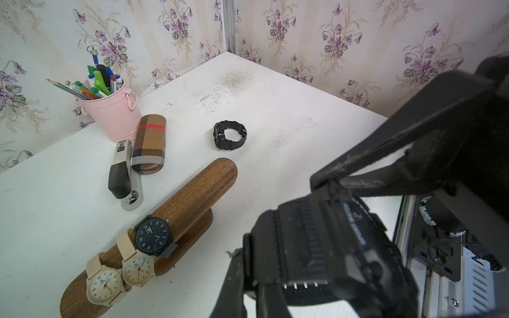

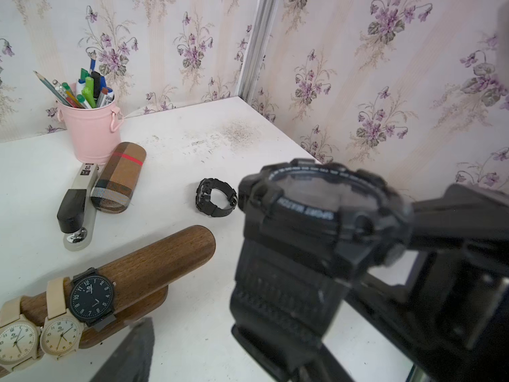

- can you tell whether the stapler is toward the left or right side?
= left
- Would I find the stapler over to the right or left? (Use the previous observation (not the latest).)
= left
